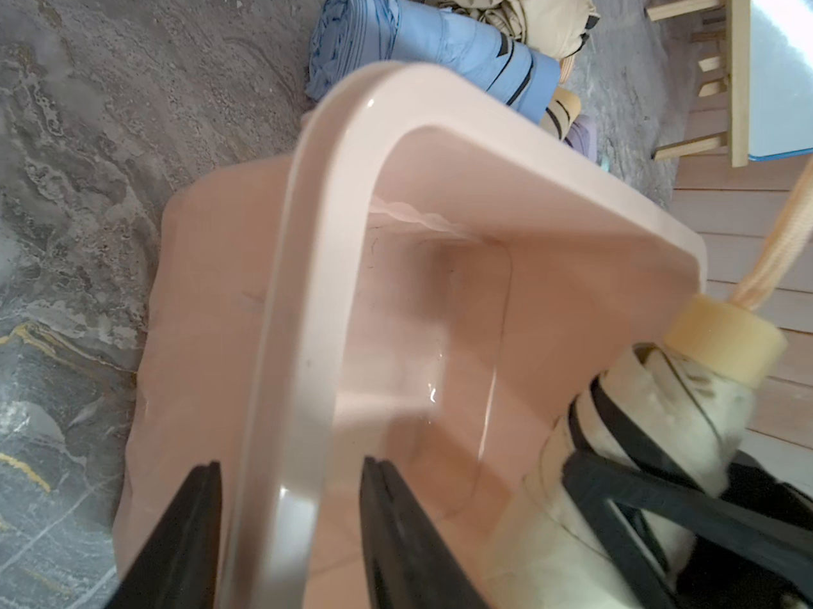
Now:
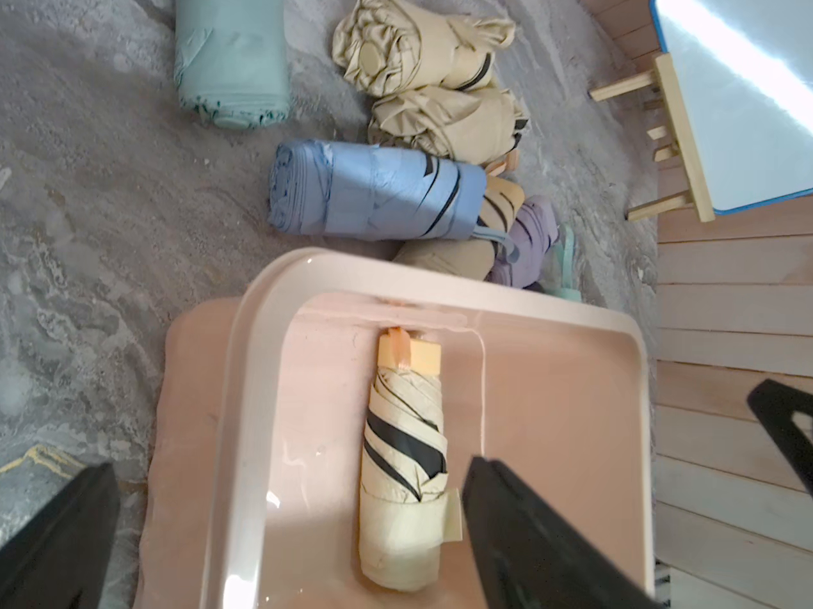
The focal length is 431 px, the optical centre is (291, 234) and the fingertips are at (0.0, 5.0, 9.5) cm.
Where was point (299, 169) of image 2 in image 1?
[356, 23]
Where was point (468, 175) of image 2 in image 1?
[541, 65]
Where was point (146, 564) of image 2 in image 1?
[131, 468]
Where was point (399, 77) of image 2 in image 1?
out of view
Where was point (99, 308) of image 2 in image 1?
[103, 168]
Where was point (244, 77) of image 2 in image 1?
out of view
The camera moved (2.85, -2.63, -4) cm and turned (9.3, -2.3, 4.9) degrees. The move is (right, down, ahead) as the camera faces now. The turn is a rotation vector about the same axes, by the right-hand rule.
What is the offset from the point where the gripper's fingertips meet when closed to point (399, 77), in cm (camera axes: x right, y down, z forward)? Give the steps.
In image 1: out of view, so can't triangulate
Estimated depth ≈ 29.9 cm
Right of the camera ≈ 7.5 cm
Down from the camera ≈ -10.3 cm
From the fingertips = (right, down, depth) − fingertips = (7.5, -10.3, 29.9) − (0.0, 5.0, 9.5) = (7.5, -15.3, 20.4) cm
Between the fingers? no
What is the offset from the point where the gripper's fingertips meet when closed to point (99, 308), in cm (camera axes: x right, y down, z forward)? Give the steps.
In image 1: (103, 168)
Lens distortion: small, but non-square pixels can throw off triangulation
Estimated depth ≈ 23.0 cm
Right of the camera ≈ -10.2 cm
Down from the camera ≈ 3.6 cm
From the fingertips = (right, down, depth) − fingertips = (-10.2, 3.6, 23.0) − (0.0, 5.0, 9.5) = (-10.2, -1.4, 13.5) cm
Between the fingers? no
